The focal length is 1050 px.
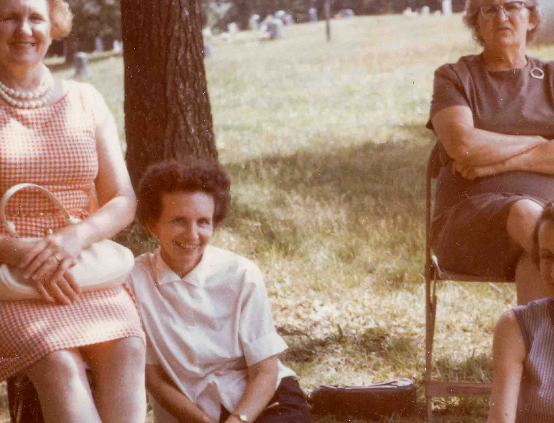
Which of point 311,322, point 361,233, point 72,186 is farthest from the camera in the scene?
point 361,233

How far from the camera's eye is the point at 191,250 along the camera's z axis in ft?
11.1

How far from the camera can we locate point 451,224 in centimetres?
397

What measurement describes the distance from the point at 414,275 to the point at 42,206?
10.1ft

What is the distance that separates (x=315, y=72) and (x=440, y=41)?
8.16 ft

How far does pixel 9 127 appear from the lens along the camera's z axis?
3.29m

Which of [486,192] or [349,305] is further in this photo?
[349,305]

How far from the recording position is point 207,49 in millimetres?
19386

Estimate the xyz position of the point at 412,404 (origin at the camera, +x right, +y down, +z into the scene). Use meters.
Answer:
(0.55, 0.79, 4.22)

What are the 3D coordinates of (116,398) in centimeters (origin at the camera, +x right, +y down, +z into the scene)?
(-47, 55, 309)

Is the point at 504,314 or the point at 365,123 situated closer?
the point at 504,314

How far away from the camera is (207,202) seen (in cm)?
336

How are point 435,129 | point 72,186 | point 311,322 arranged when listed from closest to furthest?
point 72,186
point 435,129
point 311,322

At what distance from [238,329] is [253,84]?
10.7 metres

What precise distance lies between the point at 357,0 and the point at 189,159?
14.2m

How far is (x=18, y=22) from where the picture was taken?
326cm

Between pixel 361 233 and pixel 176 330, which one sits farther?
pixel 361 233

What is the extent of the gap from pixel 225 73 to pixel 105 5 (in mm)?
8908

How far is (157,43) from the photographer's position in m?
5.59

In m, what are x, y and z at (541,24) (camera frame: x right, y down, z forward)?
(1.06, -0.75, 4.15)

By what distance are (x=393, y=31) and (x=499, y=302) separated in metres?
12.4

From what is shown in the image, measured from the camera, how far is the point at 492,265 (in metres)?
3.89

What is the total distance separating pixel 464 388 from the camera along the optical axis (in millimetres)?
4101
